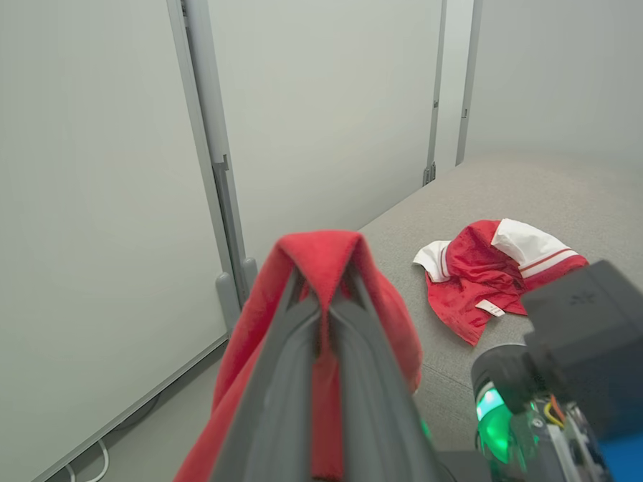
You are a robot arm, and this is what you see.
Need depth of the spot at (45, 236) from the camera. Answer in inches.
20.5 in
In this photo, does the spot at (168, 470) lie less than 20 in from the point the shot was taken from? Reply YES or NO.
NO
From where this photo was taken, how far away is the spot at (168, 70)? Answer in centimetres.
59.8 cm
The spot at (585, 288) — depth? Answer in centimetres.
8.8 cm
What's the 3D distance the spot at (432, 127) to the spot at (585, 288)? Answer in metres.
1.574 m
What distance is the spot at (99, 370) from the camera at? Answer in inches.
25.2 in
